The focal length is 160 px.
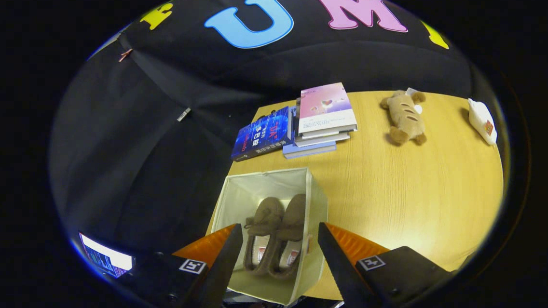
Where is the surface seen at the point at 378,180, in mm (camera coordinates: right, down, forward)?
(258, 71, 325)

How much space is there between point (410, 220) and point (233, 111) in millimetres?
1000

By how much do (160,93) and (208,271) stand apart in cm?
113.3

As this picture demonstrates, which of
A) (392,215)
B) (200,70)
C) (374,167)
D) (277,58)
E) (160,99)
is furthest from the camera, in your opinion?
(160,99)

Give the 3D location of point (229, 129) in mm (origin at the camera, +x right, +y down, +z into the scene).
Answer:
(-304, -193, 1053)

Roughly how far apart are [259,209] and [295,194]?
4.25 inches

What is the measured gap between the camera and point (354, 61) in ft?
1.555

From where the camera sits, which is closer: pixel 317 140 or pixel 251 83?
pixel 317 140

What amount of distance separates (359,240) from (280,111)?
549mm

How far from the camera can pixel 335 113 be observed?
40.3cm

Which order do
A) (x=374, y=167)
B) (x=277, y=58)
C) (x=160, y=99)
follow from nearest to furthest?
(x=374, y=167)
(x=277, y=58)
(x=160, y=99)

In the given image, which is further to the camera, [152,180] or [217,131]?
[217,131]

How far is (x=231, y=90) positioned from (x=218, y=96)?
93 mm

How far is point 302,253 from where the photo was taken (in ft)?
0.574

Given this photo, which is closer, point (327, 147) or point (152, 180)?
point (327, 147)

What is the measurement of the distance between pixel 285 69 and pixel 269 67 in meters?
0.072

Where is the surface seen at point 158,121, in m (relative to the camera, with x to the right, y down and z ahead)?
(-0.711, -0.244, 0.771)

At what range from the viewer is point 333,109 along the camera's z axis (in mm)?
415

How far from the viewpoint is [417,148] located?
30.3 cm

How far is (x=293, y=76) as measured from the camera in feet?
2.058

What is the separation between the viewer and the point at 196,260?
70 millimetres

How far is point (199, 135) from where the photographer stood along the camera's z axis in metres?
0.988

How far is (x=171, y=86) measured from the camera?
2.463 feet
